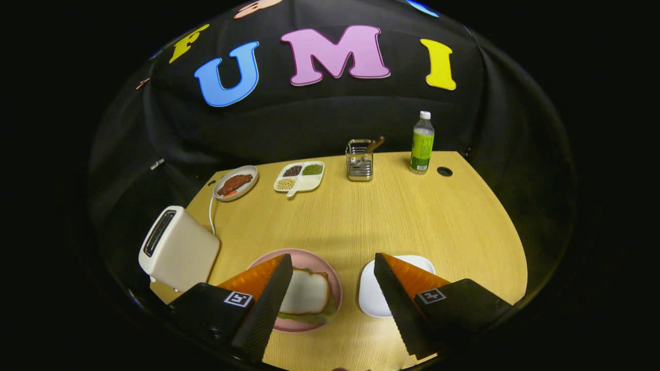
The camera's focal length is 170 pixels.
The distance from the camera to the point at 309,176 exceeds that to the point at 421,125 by 5.6 in.
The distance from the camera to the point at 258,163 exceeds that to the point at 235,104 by 9.1 in.
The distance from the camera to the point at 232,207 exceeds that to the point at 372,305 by 10.5 in.
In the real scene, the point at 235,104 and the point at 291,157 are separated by 14.5 in, point to point.
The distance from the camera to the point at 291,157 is 27.8 in.
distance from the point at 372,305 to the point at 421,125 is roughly 19.4 in
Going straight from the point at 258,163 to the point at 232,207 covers 12.7 in.
